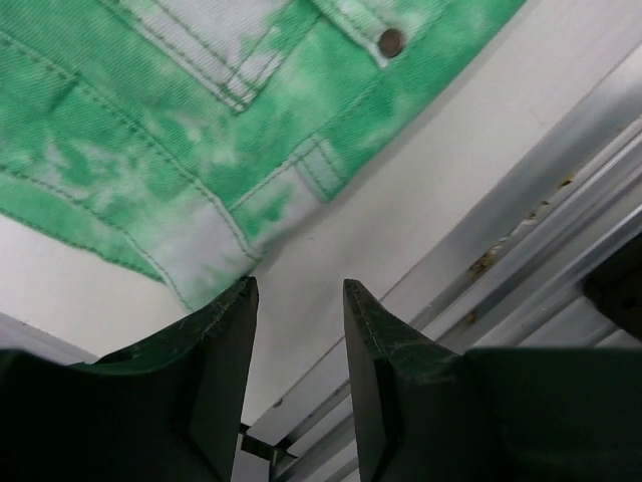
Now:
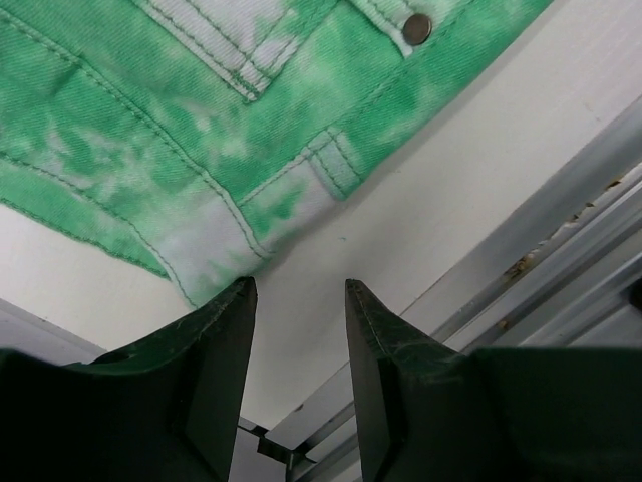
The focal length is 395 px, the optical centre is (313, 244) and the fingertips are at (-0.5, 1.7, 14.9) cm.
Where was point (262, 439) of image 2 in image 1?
[245, 436]
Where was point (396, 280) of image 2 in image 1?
[373, 275]
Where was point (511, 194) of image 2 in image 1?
[471, 193]
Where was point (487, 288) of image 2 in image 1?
[454, 283]
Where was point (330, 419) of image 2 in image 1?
[309, 414]
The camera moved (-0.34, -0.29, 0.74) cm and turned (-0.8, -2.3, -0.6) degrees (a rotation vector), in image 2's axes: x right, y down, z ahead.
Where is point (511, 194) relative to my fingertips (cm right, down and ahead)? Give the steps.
Match in image 1: (471, 193)
Lens distortion: small
Corrected for the turn = (471, 193) rotated by (0.8, 2.3, 0.6) degrees = (491, 188)
Shift in x = 491 - 511 = -20 px
Pixels from centre = 491 - 313 = 178 px
Depth = (focal length × move right - pixels from centre × move ahead) / shift = (395 × (-0.34) - 178 × 0.74) / (-20) = (-134.3 - 131.72) / (-20) = -266.02 / (-20) = 13.3 cm
Right of the camera = (x - centre x) × depth / focal length = (511 - 313) × 13.3 / 395 = 6.7 cm
Down from the camera = (y - centre y) × depth / focal length = (194 - 244) × 13.3 / 395 = -1.7 cm
From the fingertips = (right, down, depth) - fingertips = (6.7, -1.7, 13.3) - (-0.5, 1.7, 14.9) = (7.2, -3.4, -1.6) cm
Between the fingers? no
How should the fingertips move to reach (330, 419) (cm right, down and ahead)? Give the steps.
Match in image 1: (309, 414)
Lens distortion: small
Corrected for the turn = (309, 414) rotated by (0.8, 2.3, 0.6) degrees = (323, 408)
Shift in y = 408 - 419 = -11 px
Pixels from centre = 408 - 244 = 164 px
Depth = (focal length × move down - pixels from centre × move ahead) / shift = (395 × (-0.29) - 164 × 0.74) / (-11) = (-114.55 - 121.36) / (-11) = -235.91 / (-11) = 21.4 cm
Right of the camera = (x - centre x) × depth / focal length = (330 - 313) × 21.4 / 395 = 0.9 cm
Down from the camera = (y - centre y) × depth / focal length = (419 - 244) × 21.4 / 395 = 9.5 cm
From the fingertips = (right, down, depth) - fingertips = (0.9, 9.5, 21.4) - (-0.5, 1.7, 14.9) = (1.4, 7.8, 6.5) cm
Between the fingers? no
